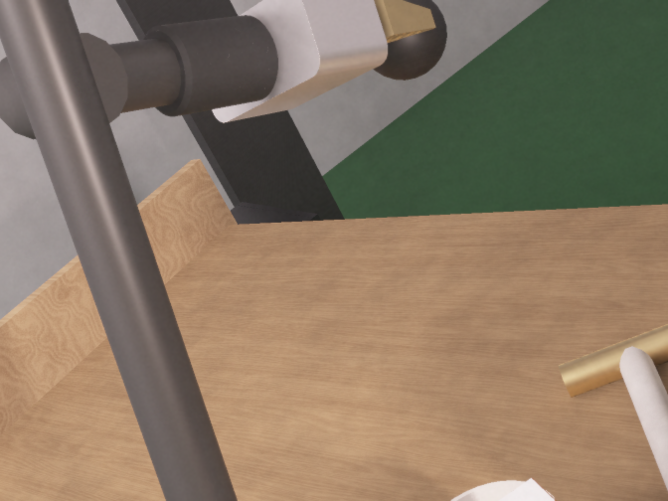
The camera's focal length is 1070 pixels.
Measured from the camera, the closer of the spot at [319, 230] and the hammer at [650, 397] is the hammer at [650, 397].
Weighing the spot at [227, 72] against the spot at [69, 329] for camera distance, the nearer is the spot at [227, 72].
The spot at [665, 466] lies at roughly 0.694 m from the camera.
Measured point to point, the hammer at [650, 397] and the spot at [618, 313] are 0.155 m apart.
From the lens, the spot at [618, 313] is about 0.899 m away.
